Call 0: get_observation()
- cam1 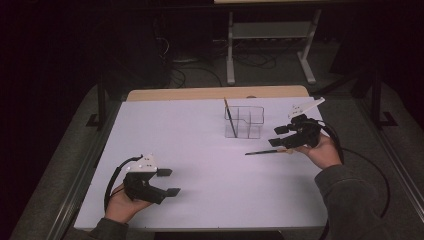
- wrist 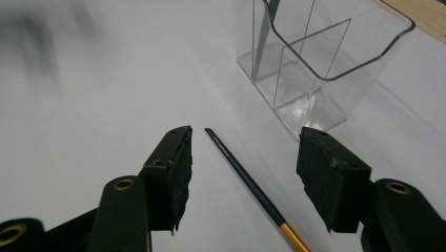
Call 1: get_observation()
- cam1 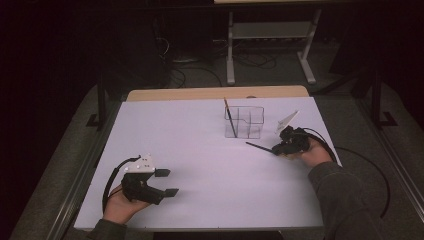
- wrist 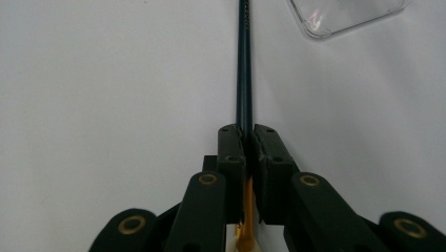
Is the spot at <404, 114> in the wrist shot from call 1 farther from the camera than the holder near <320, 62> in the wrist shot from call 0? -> no
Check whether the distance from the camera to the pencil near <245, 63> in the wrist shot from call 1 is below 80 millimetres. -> no
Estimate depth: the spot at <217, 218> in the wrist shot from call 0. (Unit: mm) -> around 184 millimetres
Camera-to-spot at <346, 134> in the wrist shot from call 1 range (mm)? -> around 113 millimetres
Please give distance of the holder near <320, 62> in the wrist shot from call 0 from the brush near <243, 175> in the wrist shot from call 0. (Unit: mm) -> around 115 millimetres
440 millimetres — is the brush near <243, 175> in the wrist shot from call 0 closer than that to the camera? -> yes
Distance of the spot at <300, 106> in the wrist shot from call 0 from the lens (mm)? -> around 175 millimetres
